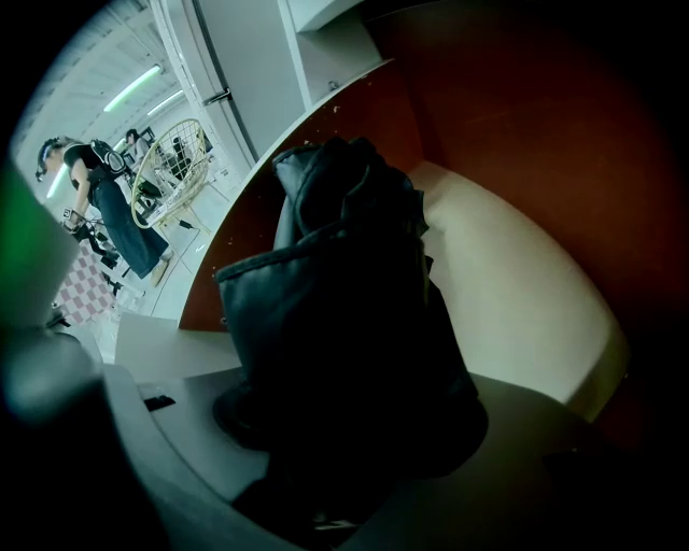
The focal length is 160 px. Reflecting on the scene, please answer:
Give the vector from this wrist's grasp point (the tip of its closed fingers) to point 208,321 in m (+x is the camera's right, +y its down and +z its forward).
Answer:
(-0.122, -0.014, 0.016)

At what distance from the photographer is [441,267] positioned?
0.11m

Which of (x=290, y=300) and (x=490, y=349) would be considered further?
(x=490, y=349)

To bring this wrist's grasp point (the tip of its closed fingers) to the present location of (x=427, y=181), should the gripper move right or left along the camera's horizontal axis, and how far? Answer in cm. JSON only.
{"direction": "right", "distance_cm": 8.1}

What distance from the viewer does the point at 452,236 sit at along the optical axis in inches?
4.41

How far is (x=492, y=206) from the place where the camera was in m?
0.10

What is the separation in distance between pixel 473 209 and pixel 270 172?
14.9 cm

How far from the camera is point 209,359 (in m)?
0.11

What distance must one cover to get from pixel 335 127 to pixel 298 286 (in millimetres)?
98

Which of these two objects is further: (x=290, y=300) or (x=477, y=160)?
(x=477, y=160)

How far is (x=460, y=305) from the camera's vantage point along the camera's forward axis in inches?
4.08

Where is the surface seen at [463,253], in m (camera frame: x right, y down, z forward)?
(0.088, -0.019, 0.107)

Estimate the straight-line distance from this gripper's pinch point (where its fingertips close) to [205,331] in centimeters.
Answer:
13.4

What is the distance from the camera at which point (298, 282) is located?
0.199ft

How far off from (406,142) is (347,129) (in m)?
0.06

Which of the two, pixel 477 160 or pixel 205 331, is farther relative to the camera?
pixel 205 331

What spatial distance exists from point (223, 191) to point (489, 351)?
79.33 inches

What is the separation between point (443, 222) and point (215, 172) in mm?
2096

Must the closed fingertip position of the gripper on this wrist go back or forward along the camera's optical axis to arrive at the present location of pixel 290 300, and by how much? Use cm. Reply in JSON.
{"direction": "back", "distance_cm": 4.6}

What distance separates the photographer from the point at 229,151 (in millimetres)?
271

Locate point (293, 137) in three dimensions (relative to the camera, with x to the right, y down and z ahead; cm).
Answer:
(-3.0, -8.0, 7.3)

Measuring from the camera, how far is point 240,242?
99 millimetres

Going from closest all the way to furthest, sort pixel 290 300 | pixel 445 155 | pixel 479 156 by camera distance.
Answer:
pixel 290 300 < pixel 479 156 < pixel 445 155

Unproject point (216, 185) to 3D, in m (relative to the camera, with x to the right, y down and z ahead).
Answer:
(-1.321, -0.953, 1.269)

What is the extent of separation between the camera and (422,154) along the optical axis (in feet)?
0.41

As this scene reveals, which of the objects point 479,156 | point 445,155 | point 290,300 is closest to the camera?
point 290,300
